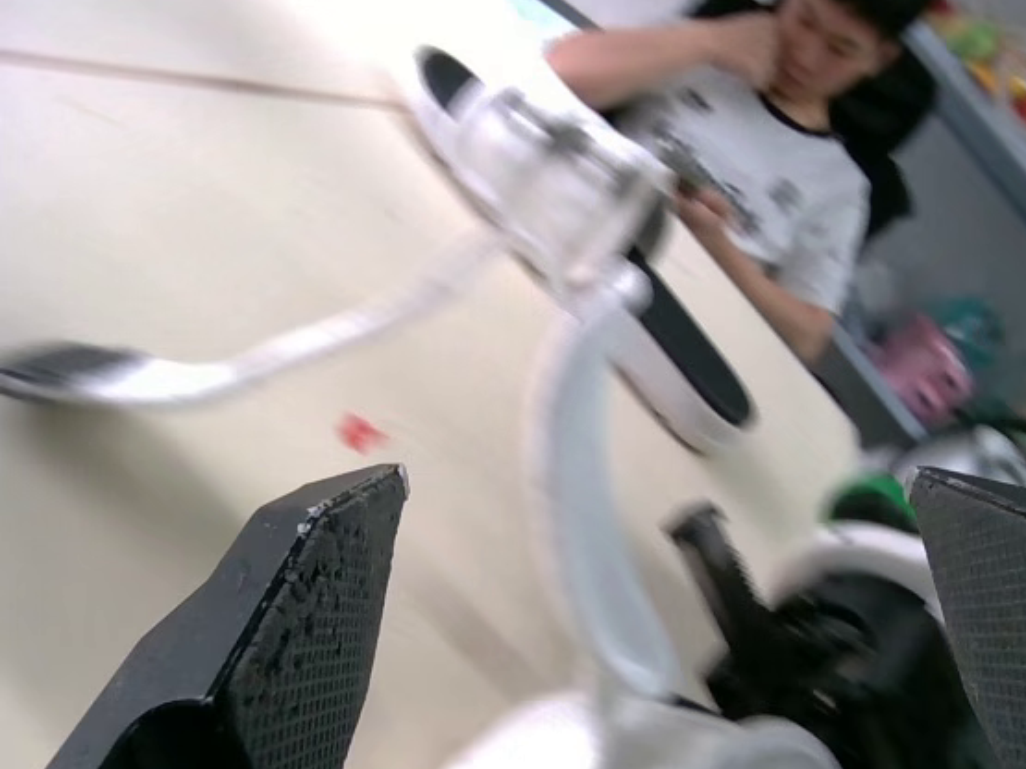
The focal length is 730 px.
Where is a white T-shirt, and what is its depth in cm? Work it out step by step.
Location: (790, 180)
Edges: (675, 82), (854, 258)
Size in pixels = √((854 - 675)² + (258 - 82)²) = 251 px
Physical size ≈ 37.4 cm
Distance from the camera = focal length × physical size / size in pixels = 730 × 37.4 / 251 = 108.8 cm
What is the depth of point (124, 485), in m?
0.150
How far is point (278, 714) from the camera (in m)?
0.064
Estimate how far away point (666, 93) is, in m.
1.035
